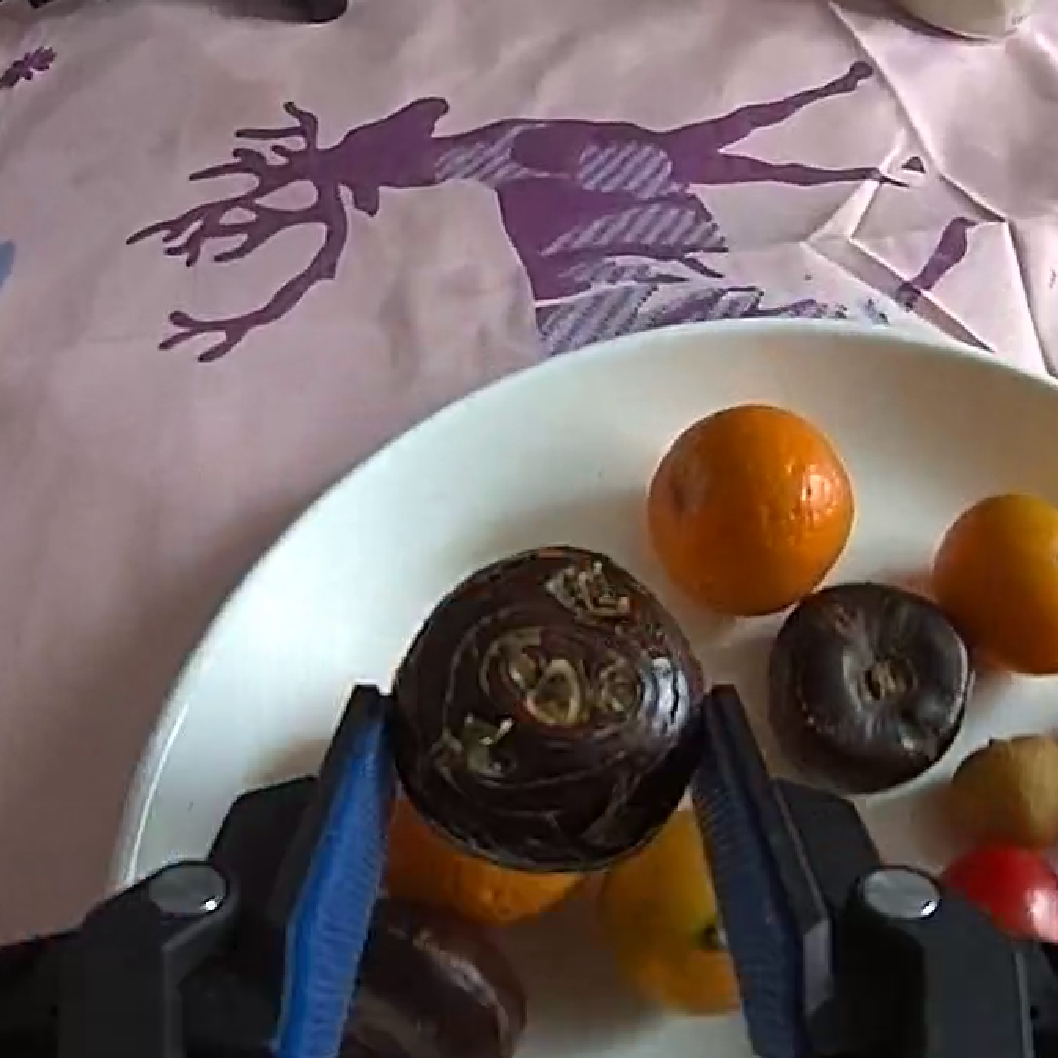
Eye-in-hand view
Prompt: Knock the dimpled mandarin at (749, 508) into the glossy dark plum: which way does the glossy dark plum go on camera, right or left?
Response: left

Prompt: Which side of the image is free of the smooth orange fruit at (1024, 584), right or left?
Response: left

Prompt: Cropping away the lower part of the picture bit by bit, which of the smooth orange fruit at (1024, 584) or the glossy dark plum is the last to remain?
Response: the smooth orange fruit

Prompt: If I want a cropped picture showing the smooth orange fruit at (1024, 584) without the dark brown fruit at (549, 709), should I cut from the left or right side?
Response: left

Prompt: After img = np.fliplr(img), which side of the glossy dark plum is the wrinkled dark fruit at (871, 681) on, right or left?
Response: left

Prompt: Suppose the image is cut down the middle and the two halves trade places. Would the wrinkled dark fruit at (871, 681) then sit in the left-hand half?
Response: yes

